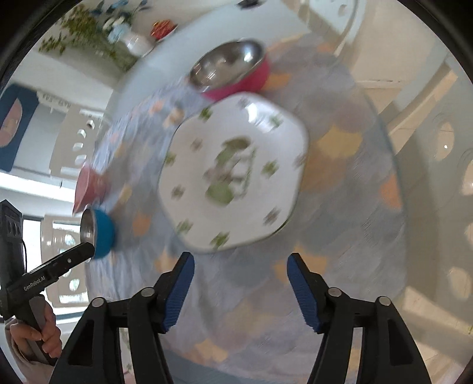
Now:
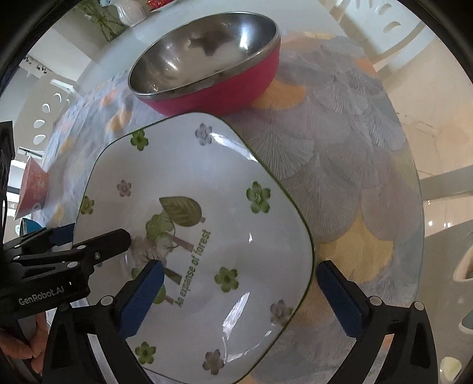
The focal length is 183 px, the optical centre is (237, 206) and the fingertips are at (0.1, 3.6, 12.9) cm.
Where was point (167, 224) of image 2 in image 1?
[229, 153]
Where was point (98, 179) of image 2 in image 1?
[178, 142]
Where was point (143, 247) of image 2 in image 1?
[215, 171]
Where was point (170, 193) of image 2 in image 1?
[228, 137]
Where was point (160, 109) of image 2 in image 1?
[213, 97]
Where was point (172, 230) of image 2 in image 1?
[233, 155]
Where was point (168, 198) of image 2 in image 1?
[227, 140]
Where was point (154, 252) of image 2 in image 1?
[223, 171]
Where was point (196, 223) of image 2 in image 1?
[247, 146]
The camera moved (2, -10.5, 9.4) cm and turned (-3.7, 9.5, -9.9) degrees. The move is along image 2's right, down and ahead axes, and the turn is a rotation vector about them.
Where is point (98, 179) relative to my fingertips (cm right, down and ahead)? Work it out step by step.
In image 1: (178, 142)
Lens distortion: too large to triangulate
Depth by eye ≈ 12.0 cm
Right of the camera ≈ -11.6 cm
Down from the camera ≈ -2.3 cm
From the fingertips = (right, down, depth) - fingertips = (-11.6, -2.3, 12.0) - (0.1, 3.6, 12.9) = (-11.7, -5.9, -0.9) cm
Would closing now pinch that exact spot? no
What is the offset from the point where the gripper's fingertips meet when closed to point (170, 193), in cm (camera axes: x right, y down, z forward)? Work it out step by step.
In image 1: (228, 137)
Lens distortion: too large to triangulate
Depth by eye ≈ 13.1 cm
Right of the camera ≈ -5.0 cm
Down from the camera ≈ -0.9 cm
From the fingertips = (right, down, depth) - fingertips = (-5.0, -0.9, 13.1) - (0.1, 3.6, 12.9) = (-5.1, -4.5, 0.2) cm
Would closing now pinch that exact spot? no
